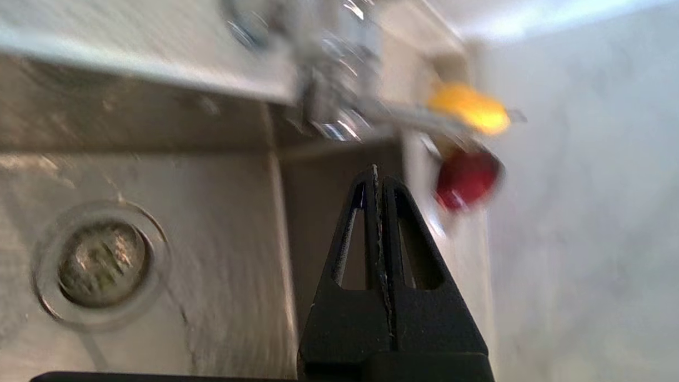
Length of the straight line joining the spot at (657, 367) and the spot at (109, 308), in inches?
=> 24.8in
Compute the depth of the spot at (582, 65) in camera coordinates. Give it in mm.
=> 459mm
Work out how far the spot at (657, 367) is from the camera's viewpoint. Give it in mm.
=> 436mm
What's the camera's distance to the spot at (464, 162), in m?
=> 0.460m
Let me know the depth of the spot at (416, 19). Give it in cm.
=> 39.5cm
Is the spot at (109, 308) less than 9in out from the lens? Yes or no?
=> no
